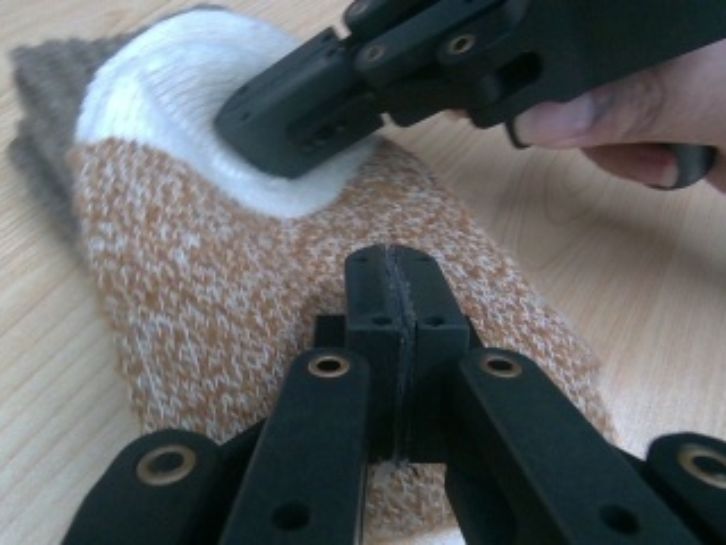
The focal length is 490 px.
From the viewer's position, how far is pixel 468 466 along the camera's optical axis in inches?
2.79

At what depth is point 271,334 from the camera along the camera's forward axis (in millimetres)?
93

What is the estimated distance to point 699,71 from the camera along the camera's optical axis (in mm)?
108

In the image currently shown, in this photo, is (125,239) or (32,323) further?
(32,323)

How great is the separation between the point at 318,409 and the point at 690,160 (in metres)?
0.140

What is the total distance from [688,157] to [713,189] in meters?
0.109

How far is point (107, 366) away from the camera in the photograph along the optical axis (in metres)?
0.140

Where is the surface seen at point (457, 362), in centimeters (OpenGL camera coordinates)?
(1.4, -1.3, -7.4)

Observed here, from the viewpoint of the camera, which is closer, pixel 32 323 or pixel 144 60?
pixel 144 60

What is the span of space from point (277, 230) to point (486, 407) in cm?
7.1

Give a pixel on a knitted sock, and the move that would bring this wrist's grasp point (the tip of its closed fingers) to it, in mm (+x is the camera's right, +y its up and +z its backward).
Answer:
[234,282], offset (-33, 5, 6)

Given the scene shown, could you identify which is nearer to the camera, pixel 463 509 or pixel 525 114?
pixel 463 509

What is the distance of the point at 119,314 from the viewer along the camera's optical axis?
0.278ft

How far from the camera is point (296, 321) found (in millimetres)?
95

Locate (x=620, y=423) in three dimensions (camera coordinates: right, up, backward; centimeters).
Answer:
(8.1, -4.8, -15.9)

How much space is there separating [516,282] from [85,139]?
0.332 feet

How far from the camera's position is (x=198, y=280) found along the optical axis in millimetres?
105

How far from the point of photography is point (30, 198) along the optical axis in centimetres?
16.7
